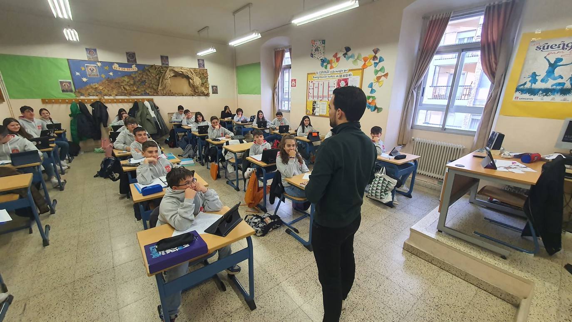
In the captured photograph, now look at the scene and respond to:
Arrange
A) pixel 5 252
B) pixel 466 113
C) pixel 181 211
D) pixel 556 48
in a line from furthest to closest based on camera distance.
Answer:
pixel 466 113
pixel 556 48
pixel 5 252
pixel 181 211

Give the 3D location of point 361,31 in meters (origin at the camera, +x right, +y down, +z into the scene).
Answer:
(1.51, -2.58, 4.35)

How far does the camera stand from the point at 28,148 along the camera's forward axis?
3.13m

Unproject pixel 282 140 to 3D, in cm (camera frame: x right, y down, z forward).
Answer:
(-4, -26, 276)

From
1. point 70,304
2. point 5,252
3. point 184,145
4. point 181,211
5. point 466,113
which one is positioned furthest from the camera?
point 184,145

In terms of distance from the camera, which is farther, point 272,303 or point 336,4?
point 336,4

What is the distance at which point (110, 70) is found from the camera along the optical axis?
6.18 metres

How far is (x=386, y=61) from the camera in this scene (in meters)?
4.09

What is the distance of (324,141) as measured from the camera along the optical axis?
3.83ft

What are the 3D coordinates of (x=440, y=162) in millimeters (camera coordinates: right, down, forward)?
(2909, 31, 4109)

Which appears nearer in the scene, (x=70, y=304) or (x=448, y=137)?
(x=70, y=304)

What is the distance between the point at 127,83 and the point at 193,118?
2.04m

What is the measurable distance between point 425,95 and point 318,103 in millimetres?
2292

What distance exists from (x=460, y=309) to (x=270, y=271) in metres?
1.57

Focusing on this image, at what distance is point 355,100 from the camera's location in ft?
3.61

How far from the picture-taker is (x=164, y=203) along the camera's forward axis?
4.98ft

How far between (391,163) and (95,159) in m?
6.83

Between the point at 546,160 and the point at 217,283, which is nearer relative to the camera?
the point at 217,283

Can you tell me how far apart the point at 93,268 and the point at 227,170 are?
7.35 ft

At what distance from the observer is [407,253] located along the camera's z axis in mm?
2371

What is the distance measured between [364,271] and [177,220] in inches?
68.5

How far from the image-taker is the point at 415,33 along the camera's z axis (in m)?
4.08

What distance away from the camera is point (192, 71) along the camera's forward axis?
7.52m
